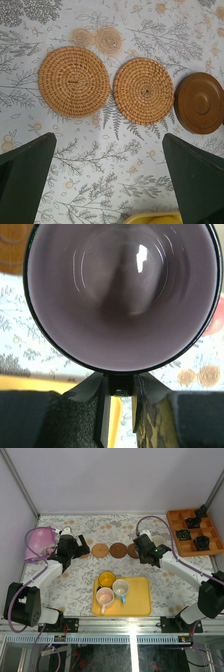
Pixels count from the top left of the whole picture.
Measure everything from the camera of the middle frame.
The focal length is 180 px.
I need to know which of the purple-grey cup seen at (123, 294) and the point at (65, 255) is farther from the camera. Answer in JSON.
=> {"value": "purple-grey cup seen at (123, 294)"}
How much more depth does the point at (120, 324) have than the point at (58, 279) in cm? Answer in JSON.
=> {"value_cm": 2.2}
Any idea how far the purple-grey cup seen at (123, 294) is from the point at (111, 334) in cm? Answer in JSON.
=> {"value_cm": 3.8}
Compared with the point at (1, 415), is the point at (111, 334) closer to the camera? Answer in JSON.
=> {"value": false}
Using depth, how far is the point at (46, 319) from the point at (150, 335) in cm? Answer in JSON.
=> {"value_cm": 5.8}
